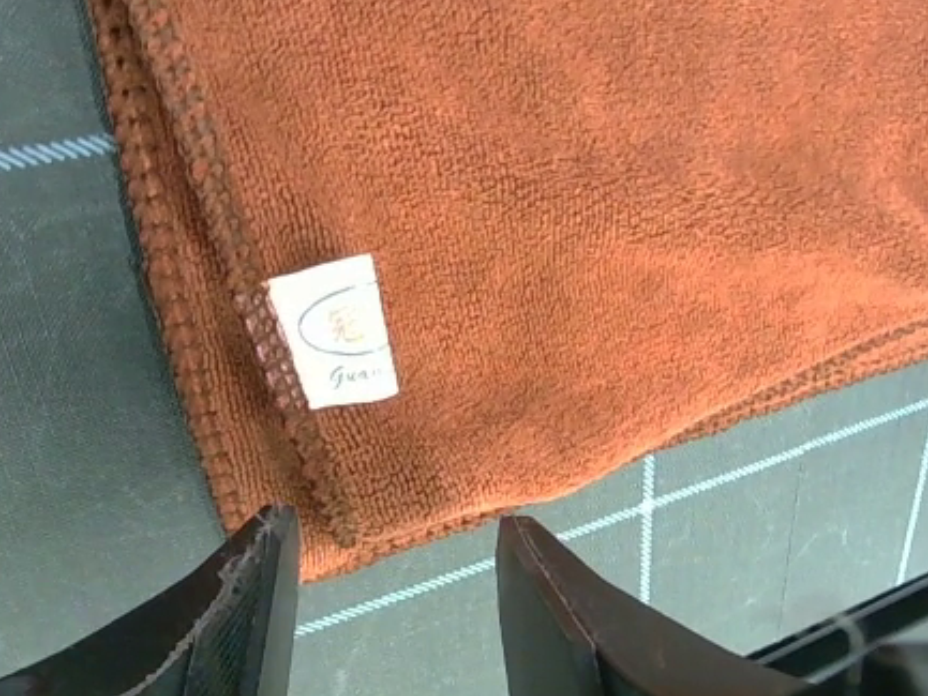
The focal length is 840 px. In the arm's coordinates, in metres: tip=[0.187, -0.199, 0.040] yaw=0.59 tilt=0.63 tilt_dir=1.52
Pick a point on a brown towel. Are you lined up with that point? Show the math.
Brown towel: at (674, 172)
Going straight down, the gripper lands at: (354, 487)
Gap right in the picture ~ 0.071 m
Gap up in the picture ~ 0.058 m
Picture right, in the arm's axes = (cos(yaw), sin(yaw)) = (cos(0.59), sin(0.59)) = (0.831, 0.556)
Picture up, in the arm's axes = (-sin(yaw), cos(yaw)) = (-0.556, 0.831)
Move = gap right * picture right + gap up * picture up = 0.071 * (0.831, 0.556) + 0.058 * (-0.556, 0.831) = (0.027, 0.088) m
Goal = tip + move = (0.187, -0.199) + (0.027, 0.088) = (0.214, -0.111) m
Distance to move = sqrt(0.027**2 + 0.088**2) = 0.092 m
Lined up (within 0.02 m)? 0.092 >= 0.02, so no
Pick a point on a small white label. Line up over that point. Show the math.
Small white label: at (331, 315)
Going straight down, the gripper lands at: (354, 487)
Gap right in the picture ~ -0.003 m
Gap up in the picture ~ 0.035 m
Picture right, in the arm's axes = (cos(yaw), sin(yaw)) = (cos(0.59), sin(0.59)) = (0.831, 0.556)
Picture up, in the arm's axes = (-sin(yaw), cos(yaw)) = (-0.556, 0.831)
Move = gap right * picture right + gap up * picture up = -0.003 * (0.831, 0.556) + 0.035 * (-0.556, 0.831) = (-0.022, 0.027) m
Goal = tip + move = (0.187, -0.199) + (-0.022, 0.027) = (0.165, -0.172) m
Distance to move = sqrt((-0.022)**2 + 0.027**2) = 0.035 m
Lined up to begin with (within 0.02 m)? 0.035 >= 0.02, so no
